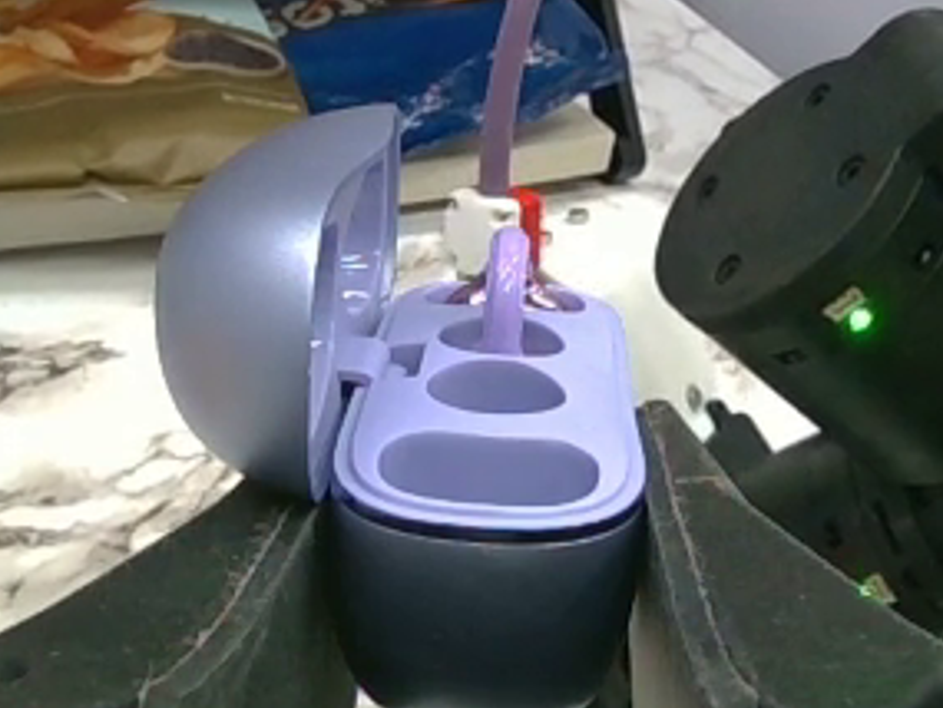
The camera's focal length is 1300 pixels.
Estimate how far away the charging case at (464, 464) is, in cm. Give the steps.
Actual span ≈ 5.4 cm
Edge pixels: (254, 147), (603, 674)
Span in the image = √((603 − 254)² + (674 − 147)²) = 632 px
Depth = focal length × actual span ÷ span in the image = 1300 × 5.4 ÷ 632 = 11.1 cm
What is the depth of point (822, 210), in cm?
21.3
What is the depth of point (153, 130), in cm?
49.0
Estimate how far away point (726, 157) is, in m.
0.25
